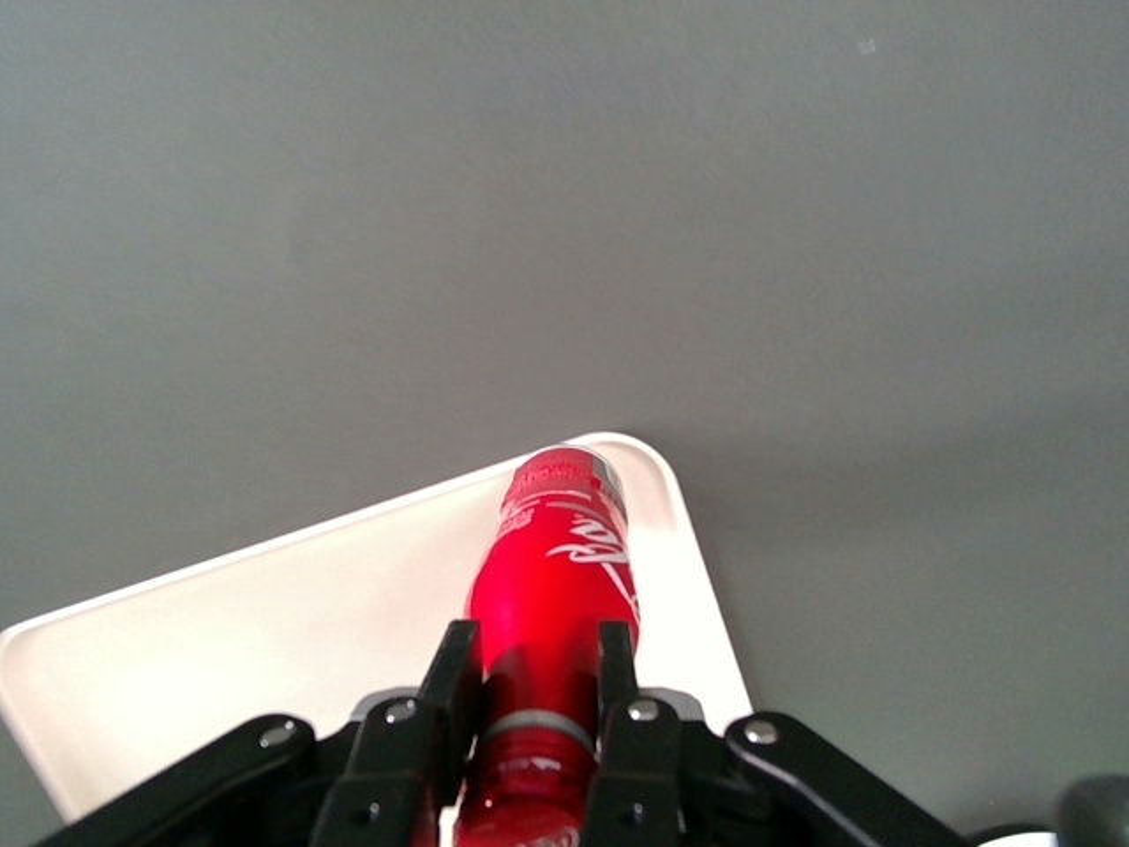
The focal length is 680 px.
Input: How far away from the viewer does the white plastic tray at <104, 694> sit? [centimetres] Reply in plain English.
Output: I'd estimate 36.1 cm.
